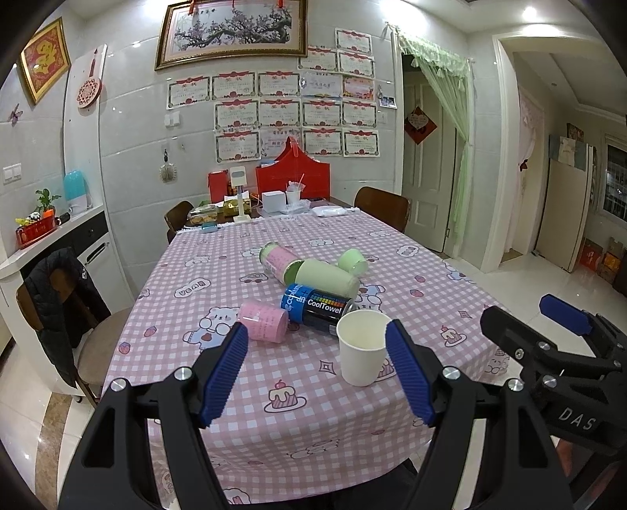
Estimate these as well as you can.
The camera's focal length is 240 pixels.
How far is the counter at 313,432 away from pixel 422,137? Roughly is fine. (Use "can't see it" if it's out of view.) 2.6 m
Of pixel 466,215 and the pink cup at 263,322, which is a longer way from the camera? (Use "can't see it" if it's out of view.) Pixel 466,215
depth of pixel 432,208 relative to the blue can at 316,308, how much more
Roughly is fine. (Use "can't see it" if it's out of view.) 2.0 m
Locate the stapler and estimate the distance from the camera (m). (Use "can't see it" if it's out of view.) can't see it
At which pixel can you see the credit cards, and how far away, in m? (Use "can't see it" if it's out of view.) can't see it
